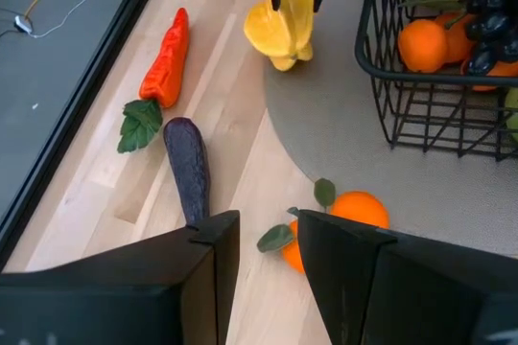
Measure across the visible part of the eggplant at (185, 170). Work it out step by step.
Real span ≈ 3.3 cm
Edges: (173, 174), (207, 165)
Span in pixels = sqrt((207 - 173)^2 + (174 - 165)^2) = 35 px
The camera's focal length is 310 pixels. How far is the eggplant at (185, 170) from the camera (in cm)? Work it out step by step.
Depth = focal length * real span / span in pixels = 310 * 3.3 / 35 = 29.2 cm
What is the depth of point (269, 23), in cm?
31.0
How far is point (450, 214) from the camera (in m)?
0.242
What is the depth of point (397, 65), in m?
0.309
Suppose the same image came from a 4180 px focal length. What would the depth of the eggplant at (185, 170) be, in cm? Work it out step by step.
Depth = focal length * real span / span in pixels = 4180 * 3.3 / 35 = 394.1 cm
